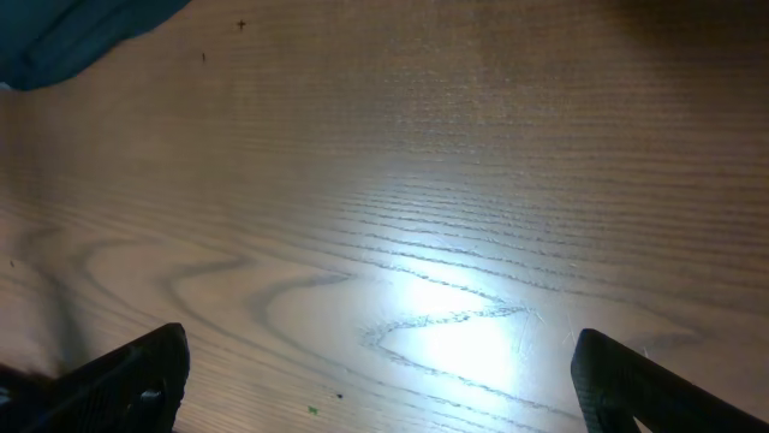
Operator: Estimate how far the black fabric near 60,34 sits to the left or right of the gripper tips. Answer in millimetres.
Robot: left: 249 millimetres
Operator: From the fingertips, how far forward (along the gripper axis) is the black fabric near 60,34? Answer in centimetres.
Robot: 25.6 centimetres
